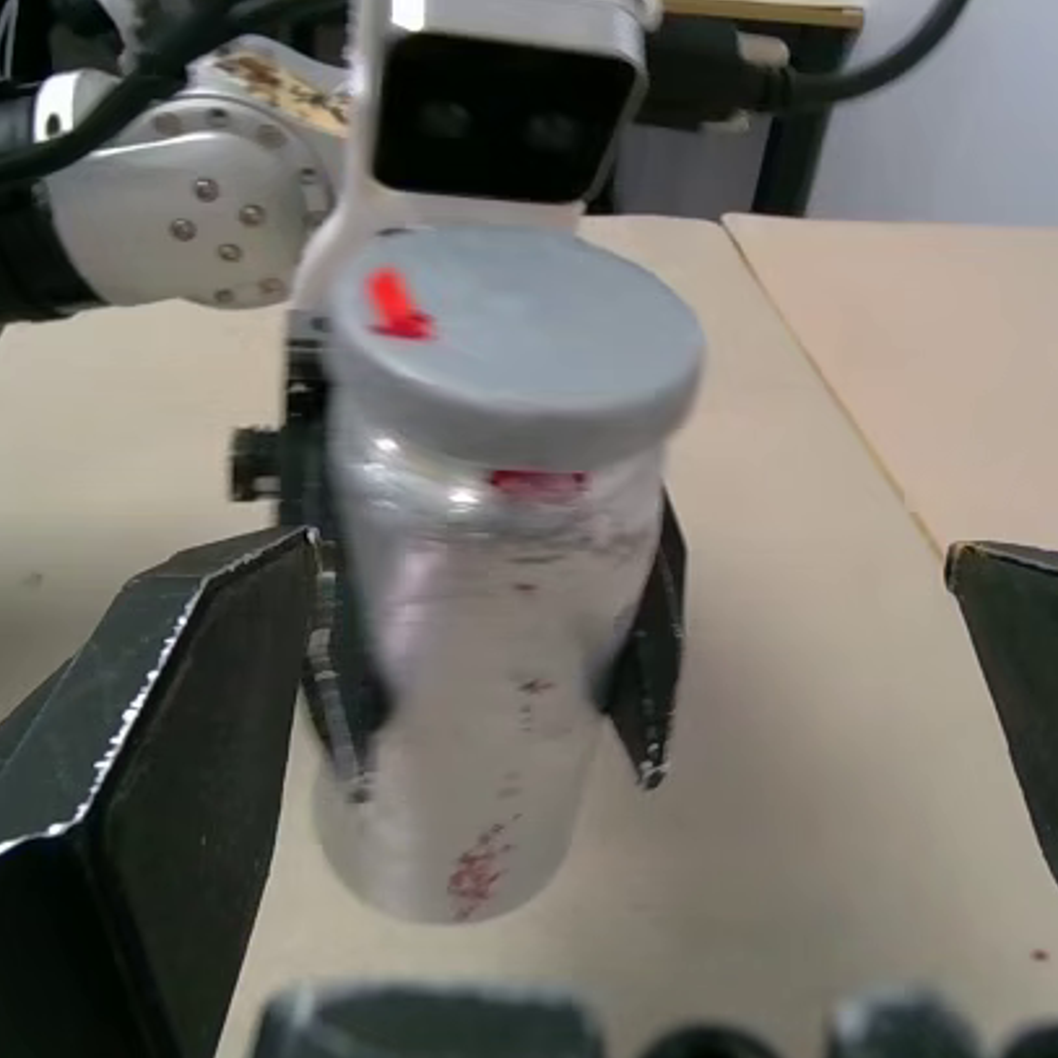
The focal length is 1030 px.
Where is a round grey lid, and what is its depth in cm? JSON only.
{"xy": [505, 347], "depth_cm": 12.7}
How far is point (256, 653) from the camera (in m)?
0.082
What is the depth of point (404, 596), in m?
0.135
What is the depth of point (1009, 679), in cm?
9.1
